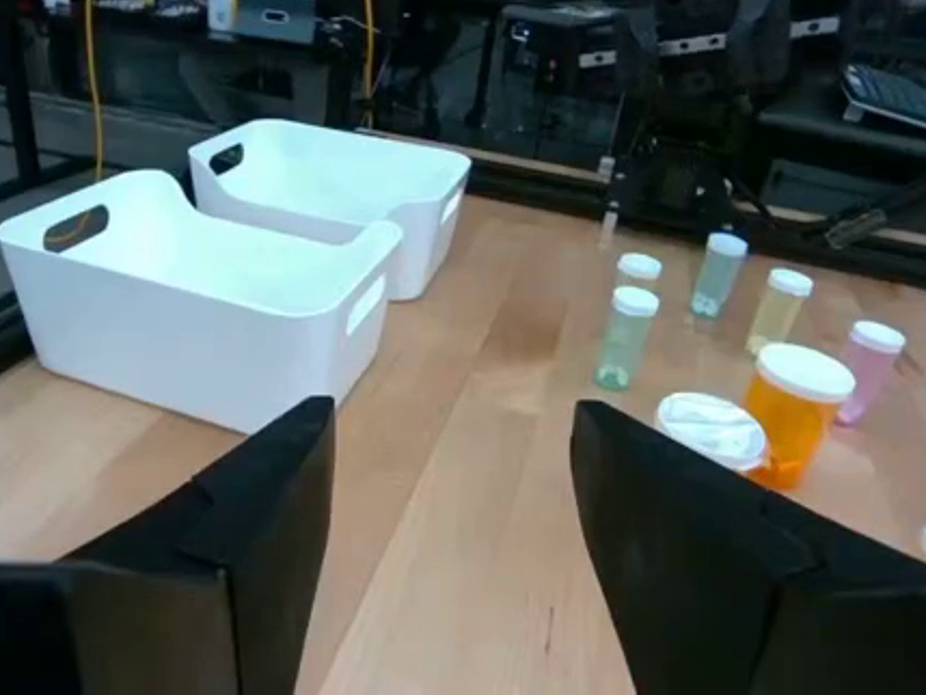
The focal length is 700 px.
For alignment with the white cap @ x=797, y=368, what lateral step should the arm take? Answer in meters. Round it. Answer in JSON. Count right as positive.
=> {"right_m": 0.19}
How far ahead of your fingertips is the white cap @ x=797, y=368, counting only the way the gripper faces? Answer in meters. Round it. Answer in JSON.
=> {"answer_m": 0.22}
